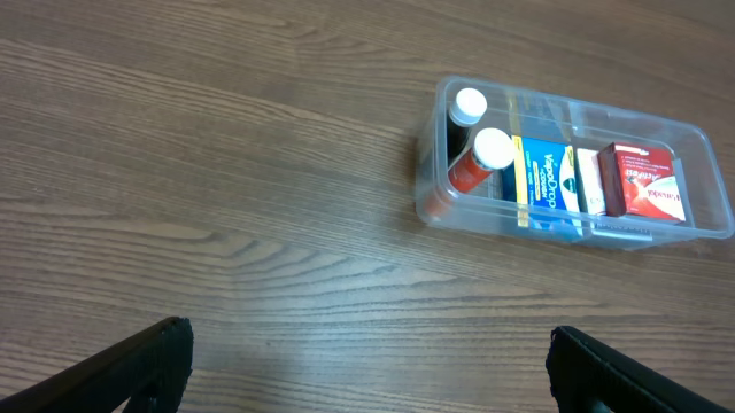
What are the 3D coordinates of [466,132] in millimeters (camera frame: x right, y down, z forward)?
(92, -71, 352)

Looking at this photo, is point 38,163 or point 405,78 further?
point 405,78

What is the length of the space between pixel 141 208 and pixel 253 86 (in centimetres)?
17.7

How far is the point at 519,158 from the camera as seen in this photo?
423 millimetres

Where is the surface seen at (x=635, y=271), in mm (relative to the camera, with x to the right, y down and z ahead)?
(325, 78, 449)

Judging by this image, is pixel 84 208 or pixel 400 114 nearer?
pixel 84 208

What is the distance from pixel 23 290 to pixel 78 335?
61mm

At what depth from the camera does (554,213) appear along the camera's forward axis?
0.34 metres

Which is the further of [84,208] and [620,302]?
[620,302]

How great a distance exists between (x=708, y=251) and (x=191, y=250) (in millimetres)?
627

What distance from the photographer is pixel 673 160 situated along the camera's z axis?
42.7 cm

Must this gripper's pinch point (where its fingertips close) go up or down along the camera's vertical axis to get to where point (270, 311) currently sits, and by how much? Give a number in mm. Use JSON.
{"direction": "down", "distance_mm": 63}

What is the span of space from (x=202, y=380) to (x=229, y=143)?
22.8 centimetres

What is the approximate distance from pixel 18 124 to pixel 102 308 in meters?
0.20

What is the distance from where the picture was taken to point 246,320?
1.113 feet

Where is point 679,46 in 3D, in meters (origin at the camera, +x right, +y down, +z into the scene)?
(0.523, -0.271, 0.621)

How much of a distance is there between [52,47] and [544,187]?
1.806 ft

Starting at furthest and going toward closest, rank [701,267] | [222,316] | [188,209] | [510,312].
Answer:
[701,267] > [510,312] > [188,209] > [222,316]

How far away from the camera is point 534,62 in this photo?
0.53 m

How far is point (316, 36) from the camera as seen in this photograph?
467mm

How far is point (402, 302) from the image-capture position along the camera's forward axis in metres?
0.38

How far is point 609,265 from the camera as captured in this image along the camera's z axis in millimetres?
444

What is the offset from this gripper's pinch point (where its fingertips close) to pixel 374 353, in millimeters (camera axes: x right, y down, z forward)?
(7, 105, 258)

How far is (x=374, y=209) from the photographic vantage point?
404 mm

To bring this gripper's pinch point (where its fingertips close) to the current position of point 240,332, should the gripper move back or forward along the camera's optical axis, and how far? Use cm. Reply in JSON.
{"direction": "forward", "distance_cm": 24.0}

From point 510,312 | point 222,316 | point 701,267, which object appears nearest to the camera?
point 222,316

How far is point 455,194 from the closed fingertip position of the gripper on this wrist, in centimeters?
23.6
